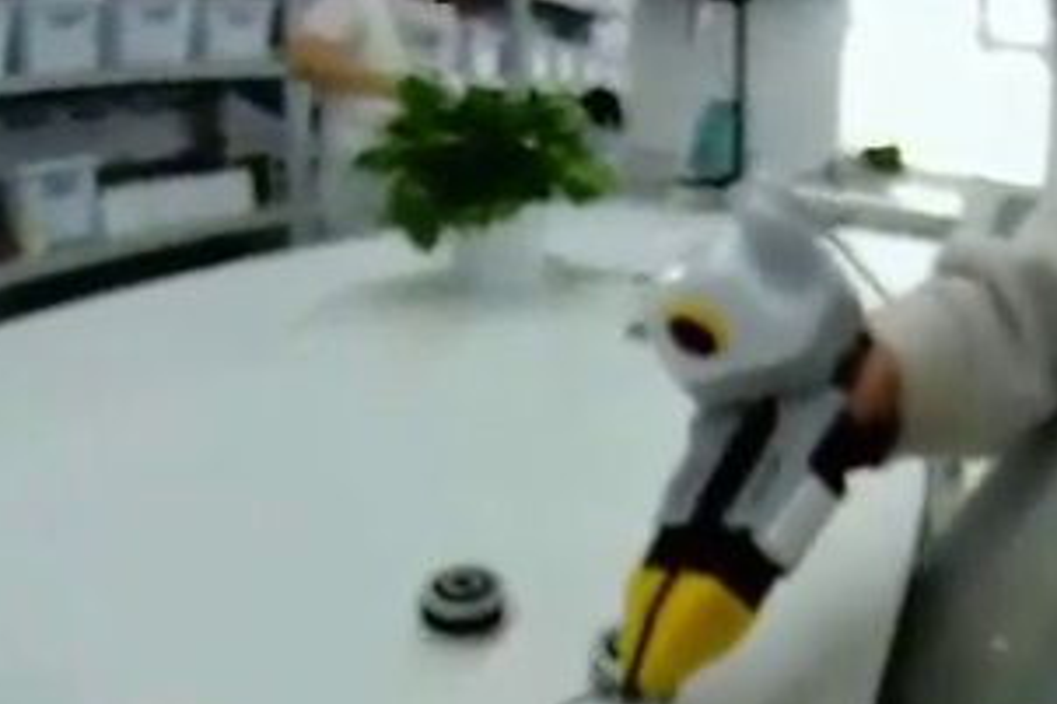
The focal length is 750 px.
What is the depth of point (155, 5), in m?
1.820
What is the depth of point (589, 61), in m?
4.322
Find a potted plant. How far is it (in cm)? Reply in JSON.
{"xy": [474, 162], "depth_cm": 91.5}
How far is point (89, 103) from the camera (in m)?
2.196
